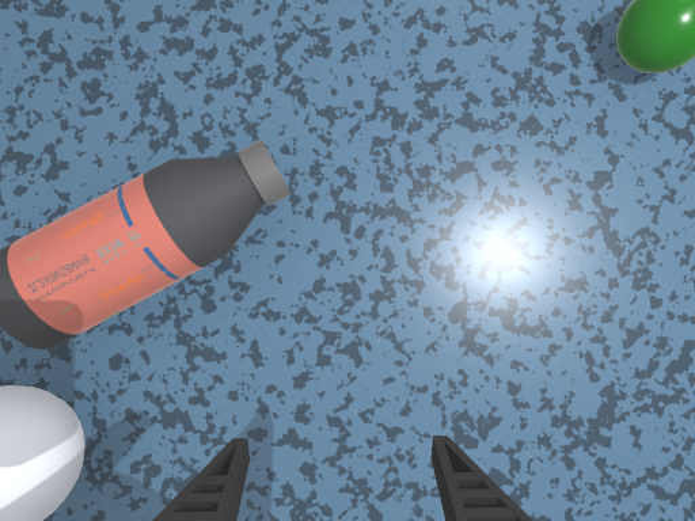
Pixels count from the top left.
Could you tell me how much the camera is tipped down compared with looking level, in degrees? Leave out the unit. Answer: 86
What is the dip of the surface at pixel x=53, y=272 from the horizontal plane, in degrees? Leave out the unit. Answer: 5
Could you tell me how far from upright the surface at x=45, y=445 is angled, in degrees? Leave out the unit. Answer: 25
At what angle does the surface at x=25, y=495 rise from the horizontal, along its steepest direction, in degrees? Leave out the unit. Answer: 51
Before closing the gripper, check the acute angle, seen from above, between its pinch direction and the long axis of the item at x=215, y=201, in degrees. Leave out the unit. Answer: 28
